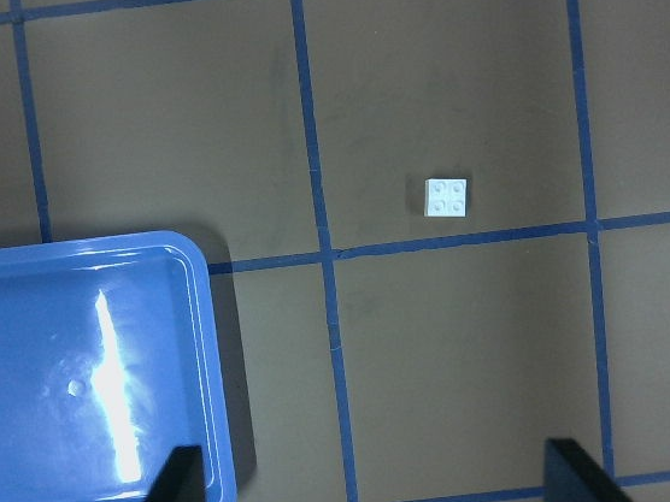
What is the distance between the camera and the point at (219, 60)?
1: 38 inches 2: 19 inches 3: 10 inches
2
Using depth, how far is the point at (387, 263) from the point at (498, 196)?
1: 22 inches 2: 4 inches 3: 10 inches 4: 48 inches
2
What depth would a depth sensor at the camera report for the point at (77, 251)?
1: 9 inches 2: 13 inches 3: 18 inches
3
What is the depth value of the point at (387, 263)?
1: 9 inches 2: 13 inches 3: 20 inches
3
